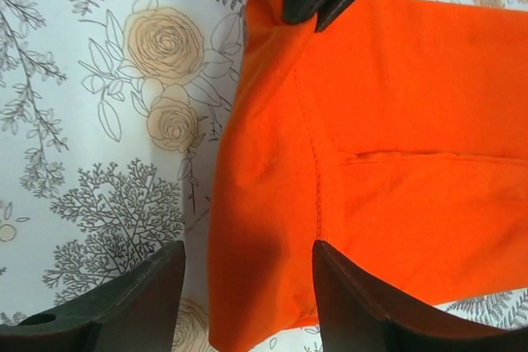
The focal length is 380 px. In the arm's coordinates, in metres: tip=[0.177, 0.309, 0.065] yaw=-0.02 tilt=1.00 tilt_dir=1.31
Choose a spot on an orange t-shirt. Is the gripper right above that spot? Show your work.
Orange t-shirt: at (393, 136)
Where the gripper would land: (235, 248)
Gap right in the image ≈ 0.110 m
Gap up in the image ≈ 0.065 m
Image right, in the arm's axes = (cos(yaw), sin(yaw)) = (cos(-0.02), sin(-0.02)) = (1.000, -0.020)
Image up, in the arm's axes = (-sin(yaw), cos(yaw)) = (0.020, 1.000)
Move = gap right × image right + gap up × image up = 0.110 × (1.000, -0.020) + 0.065 × (0.020, 1.000) = (0.111, 0.063) m
Goal = tip + move = (0.177, 0.309) + (0.111, 0.063) = (0.288, 0.372) m
Distance to move = √(0.111² + 0.063²) = 0.128 m
Lined up (within 0.02 m)? 0.128 ≥ 0.02, so no
